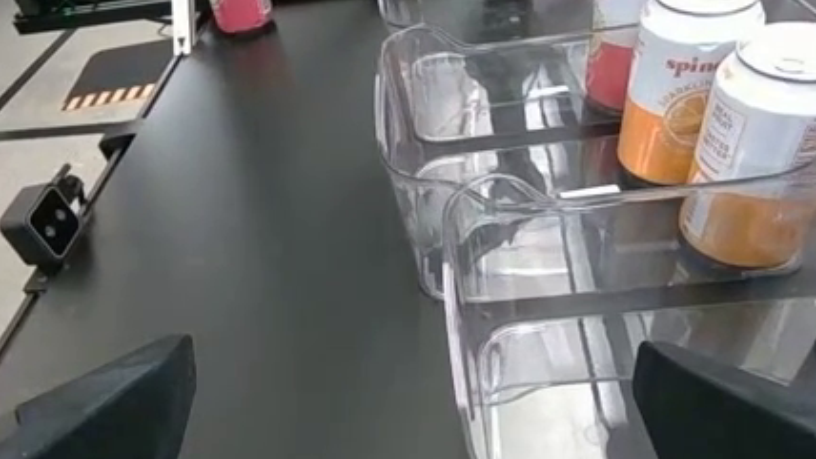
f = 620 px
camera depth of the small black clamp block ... 44.7 cm
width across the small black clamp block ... 5.3 cm
